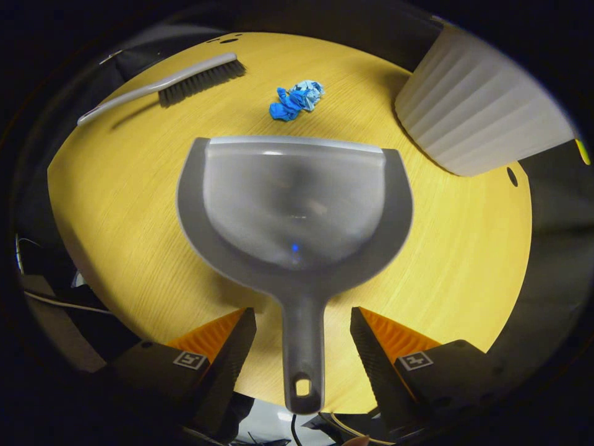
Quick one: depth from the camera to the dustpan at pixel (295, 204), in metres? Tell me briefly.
About 0.179 m.
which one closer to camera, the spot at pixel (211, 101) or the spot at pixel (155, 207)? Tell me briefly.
Closer: the spot at pixel (155, 207)
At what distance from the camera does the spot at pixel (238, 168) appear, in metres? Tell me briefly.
I'd estimate 0.178 m.
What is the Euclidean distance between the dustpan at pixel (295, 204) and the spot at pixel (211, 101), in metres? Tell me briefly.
About 0.211 m, straight-line.
